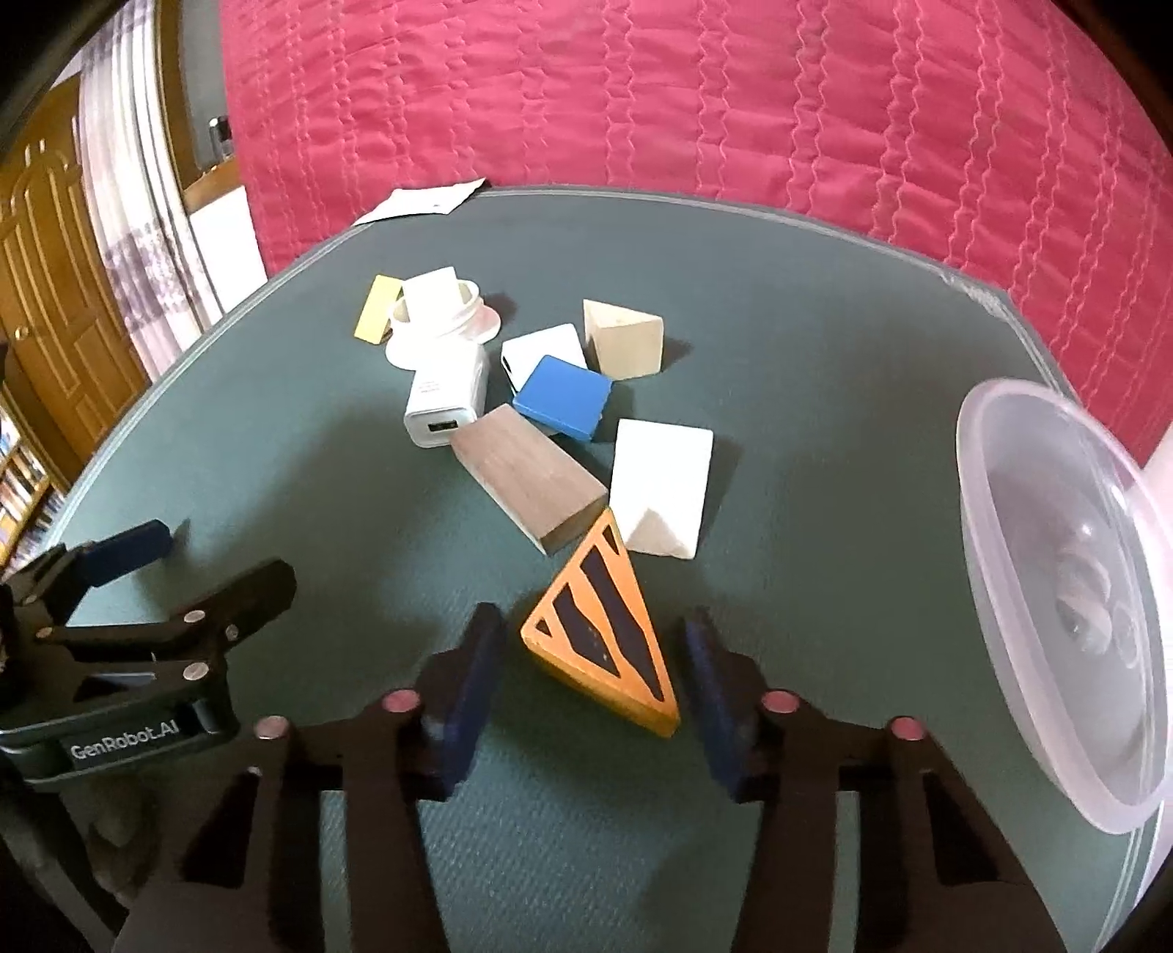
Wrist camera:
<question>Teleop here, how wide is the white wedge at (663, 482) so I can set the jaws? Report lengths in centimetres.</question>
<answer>~3 cm</answer>
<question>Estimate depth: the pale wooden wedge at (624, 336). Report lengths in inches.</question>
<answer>~7 in</answer>
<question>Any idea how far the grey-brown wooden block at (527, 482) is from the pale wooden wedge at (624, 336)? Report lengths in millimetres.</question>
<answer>~79 mm</answer>
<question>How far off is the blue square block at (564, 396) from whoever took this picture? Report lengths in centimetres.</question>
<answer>~16 cm</answer>
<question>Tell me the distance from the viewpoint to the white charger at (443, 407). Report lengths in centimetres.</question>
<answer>~16 cm</answer>
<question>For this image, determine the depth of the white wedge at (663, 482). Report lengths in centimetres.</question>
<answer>~14 cm</answer>
